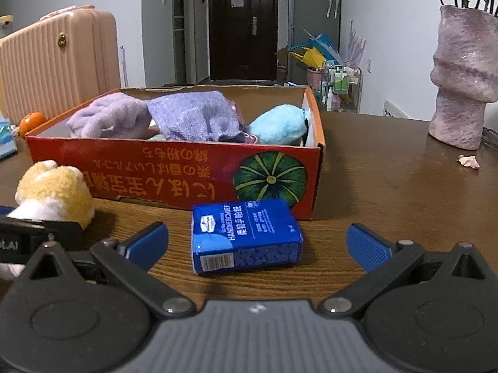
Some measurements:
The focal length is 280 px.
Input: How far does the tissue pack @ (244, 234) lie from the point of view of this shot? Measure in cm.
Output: Approximately 18 cm.
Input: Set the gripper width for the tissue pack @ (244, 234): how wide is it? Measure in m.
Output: About 0.07 m, judging by the image.
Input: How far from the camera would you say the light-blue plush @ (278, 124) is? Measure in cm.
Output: Depth: 33 cm.
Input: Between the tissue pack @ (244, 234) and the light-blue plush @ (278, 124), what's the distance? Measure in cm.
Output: I'd say 18 cm.
